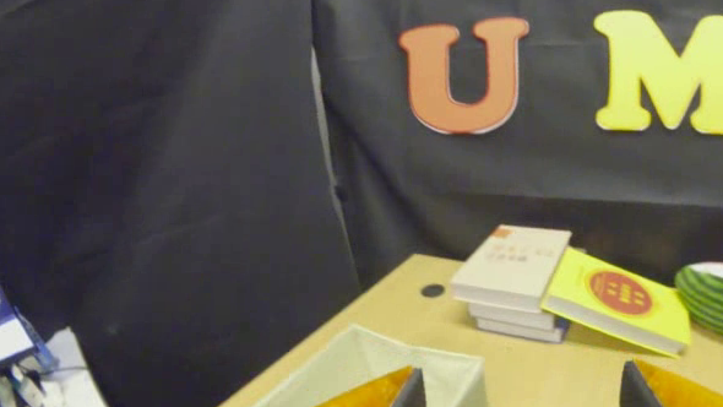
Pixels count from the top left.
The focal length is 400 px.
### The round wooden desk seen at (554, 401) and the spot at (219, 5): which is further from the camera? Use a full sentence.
Between the round wooden desk seen at (554, 401) and the spot at (219, 5), the greater distance from the camera belongs to the spot at (219, 5).

